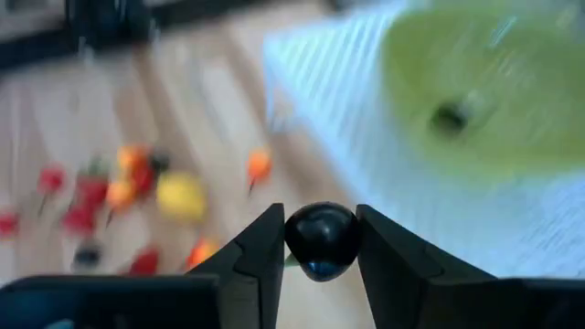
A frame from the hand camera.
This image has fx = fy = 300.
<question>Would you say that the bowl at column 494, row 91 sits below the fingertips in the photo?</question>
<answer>no</answer>
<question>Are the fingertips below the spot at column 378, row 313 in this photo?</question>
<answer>no</answer>
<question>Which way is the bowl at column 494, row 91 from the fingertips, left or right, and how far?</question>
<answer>right by 152 millimeters</answer>
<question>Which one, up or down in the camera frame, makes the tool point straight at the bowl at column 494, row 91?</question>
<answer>up</answer>
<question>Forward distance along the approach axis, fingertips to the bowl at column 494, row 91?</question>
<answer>148 millimeters</answer>
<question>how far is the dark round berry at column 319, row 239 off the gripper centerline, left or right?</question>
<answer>left by 2 millimeters</answer>
